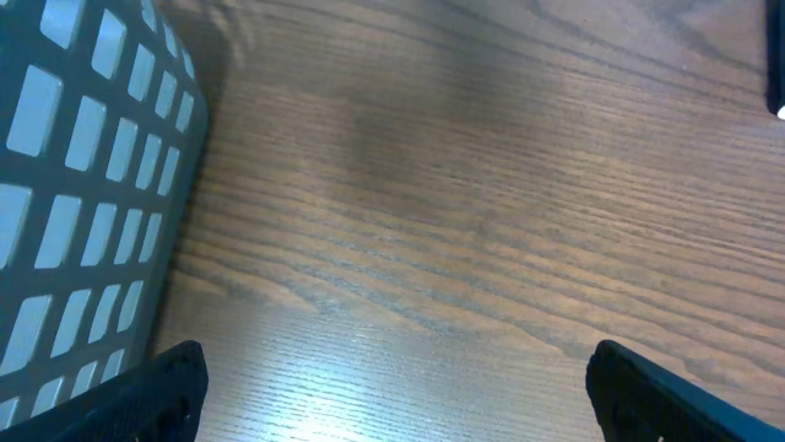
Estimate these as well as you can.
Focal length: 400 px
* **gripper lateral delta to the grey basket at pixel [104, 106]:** left: 10.9 cm
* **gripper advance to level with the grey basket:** 8.2 cm
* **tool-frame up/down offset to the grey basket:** up: 4.6 cm
